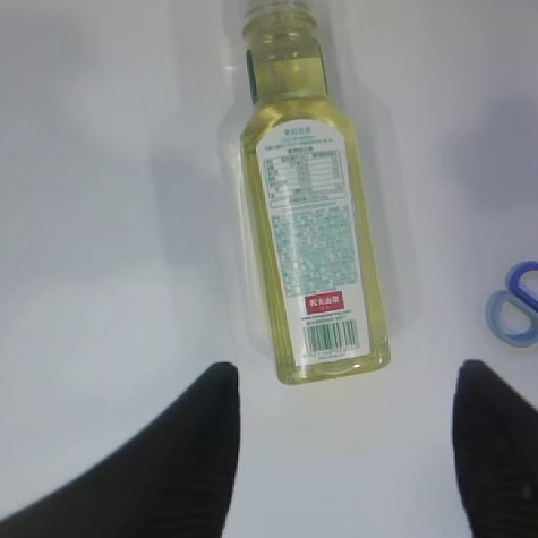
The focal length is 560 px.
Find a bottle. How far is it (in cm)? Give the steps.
Position in the image: (299, 152)
Endpoints: (249, 196), (362, 177)
Apparent span = √((362 − 249)² + (196 − 177)²) = 115 px
True span ≈ 5.7 cm
Depth = focal length × true span ÷ apparent span = 560 × 5.7 ÷ 115 = 27.8 cm
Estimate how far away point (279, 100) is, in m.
0.28
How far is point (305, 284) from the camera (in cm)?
26.5
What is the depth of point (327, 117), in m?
0.28
